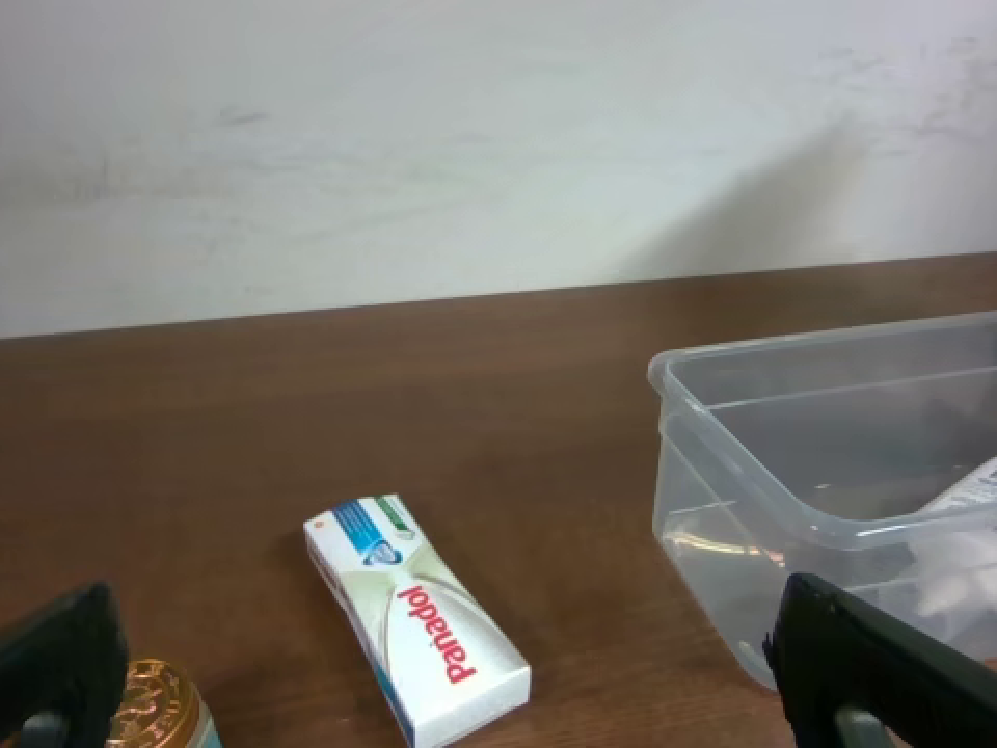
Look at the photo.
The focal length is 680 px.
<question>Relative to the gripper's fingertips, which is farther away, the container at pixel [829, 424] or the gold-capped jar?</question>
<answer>the container</answer>
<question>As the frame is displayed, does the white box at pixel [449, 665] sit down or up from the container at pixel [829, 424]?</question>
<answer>down</answer>
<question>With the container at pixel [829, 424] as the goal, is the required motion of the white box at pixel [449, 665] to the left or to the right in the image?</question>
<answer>right</answer>
